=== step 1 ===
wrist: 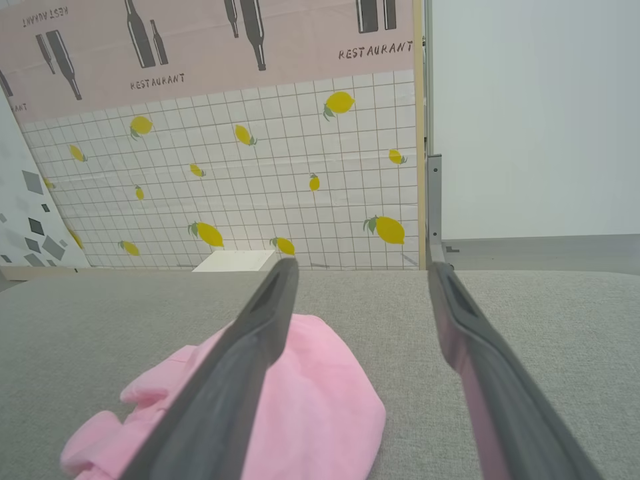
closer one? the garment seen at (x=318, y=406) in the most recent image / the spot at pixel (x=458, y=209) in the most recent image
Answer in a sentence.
When the garment seen at (x=318, y=406) in the most recent image and the spot at pixel (x=458, y=209) in the most recent image are compared by distance to the camera, the closer is the garment seen at (x=318, y=406) in the most recent image.
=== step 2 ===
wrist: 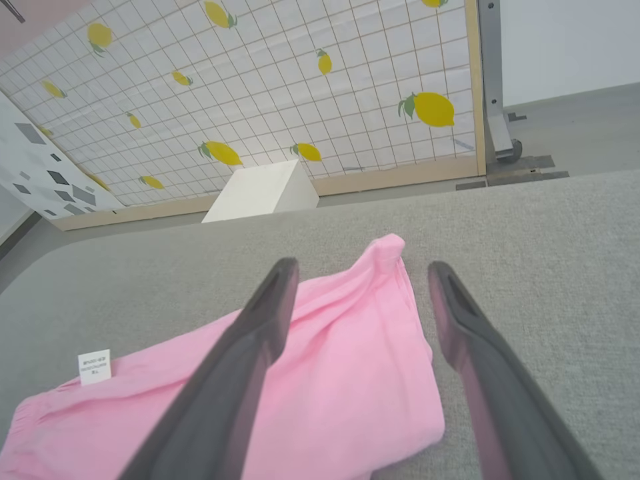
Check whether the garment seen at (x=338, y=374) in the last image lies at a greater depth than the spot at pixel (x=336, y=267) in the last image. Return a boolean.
false
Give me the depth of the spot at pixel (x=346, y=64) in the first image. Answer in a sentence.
The spot at pixel (x=346, y=64) in the first image is at a depth of 76.4 centimetres.
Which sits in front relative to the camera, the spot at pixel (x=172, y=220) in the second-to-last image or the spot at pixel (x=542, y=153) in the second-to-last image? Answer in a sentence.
In the depth comparison of the spot at pixel (x=172, y=220) in the second-to-last image and the spot at pixel (x=542, y=153) in the second-to-last image, the closer one is the spot at pixel (x=542, y=153) in the second-to-last image.
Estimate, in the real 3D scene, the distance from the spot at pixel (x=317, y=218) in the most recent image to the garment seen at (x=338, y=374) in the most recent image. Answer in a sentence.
The spot at pixel (x=317, y=218) in the most recent image and the garment seen at (x=338, y=374) in the most recent image are 18.8 centimetres apart.
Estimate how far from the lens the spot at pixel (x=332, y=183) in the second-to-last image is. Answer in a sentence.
From the lens, the spot at pixel (x=332, y=183) in the second-to-last image is about 90.2 centimetres away.
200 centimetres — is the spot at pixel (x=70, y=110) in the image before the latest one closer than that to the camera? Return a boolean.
true
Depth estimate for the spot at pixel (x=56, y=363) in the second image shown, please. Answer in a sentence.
The spot at pixel (x=56, y=363) in the second image shown lies at roughly 34.0 centimetres from the camera.
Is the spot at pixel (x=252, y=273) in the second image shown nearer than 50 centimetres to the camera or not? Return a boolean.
true
